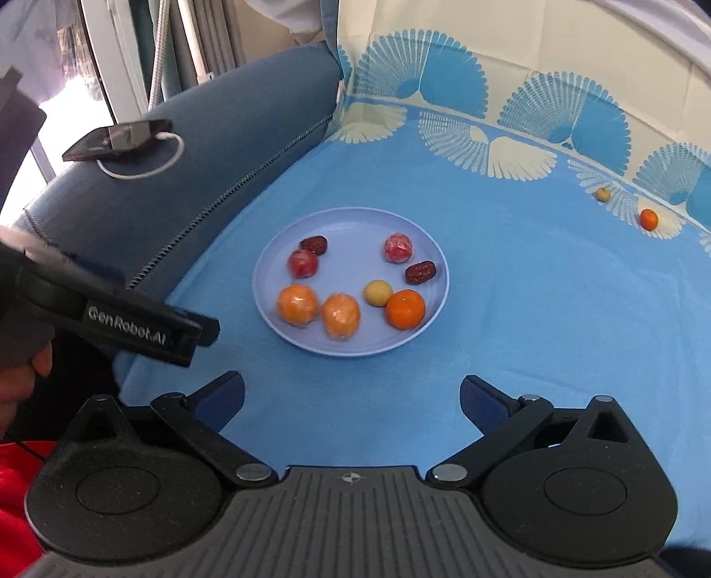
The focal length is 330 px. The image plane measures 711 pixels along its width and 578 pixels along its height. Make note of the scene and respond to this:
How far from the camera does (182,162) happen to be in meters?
0.327

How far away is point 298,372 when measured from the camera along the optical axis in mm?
292

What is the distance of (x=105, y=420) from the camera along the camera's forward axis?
6.8cm

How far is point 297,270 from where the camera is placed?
0.344 meters

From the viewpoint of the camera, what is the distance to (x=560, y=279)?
13.53 inches

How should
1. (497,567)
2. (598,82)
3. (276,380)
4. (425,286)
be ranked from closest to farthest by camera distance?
(497,567) < (276,380) < (425,286) < (598,82)

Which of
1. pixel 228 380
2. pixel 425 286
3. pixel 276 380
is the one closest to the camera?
pixel 228 380

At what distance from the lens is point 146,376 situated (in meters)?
0.282

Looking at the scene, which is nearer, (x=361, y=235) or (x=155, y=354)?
(x=155, y=354)

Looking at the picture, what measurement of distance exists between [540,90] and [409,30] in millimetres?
268

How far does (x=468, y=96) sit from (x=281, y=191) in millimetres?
398

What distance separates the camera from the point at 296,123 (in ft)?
1.633

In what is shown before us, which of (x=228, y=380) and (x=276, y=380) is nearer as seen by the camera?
(x=228, y=380)

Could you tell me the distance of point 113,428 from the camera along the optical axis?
62 millimetres

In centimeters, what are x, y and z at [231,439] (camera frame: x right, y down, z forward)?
(-10.5, 12.1, 25.5)

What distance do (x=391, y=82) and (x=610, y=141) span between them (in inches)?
17.45

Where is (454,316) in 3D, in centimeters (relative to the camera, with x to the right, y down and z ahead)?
(10.1, 1.8, 32.4)

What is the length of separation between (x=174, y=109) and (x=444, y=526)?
49.8 cm

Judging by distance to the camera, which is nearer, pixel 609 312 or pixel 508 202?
pixel 609 312

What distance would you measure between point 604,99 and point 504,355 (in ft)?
1.738

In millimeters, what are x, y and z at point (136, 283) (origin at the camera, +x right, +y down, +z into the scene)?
(-232, -16, 300)

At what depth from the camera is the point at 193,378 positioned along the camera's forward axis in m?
0.289

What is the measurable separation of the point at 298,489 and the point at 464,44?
672 mm
